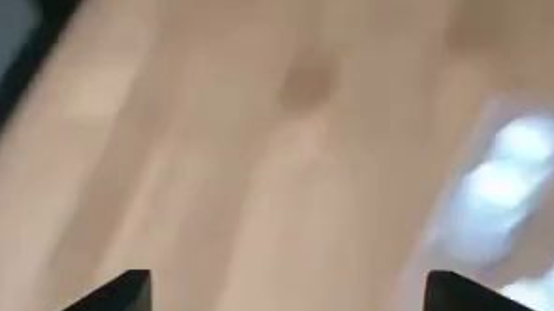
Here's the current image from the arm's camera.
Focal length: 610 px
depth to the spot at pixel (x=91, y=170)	0.514 meters
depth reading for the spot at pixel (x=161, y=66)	0.595 meters
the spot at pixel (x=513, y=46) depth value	0.593 meters
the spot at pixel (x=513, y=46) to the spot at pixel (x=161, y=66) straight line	0.331 meters
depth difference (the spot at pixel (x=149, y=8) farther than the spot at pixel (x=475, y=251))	0.207 meters
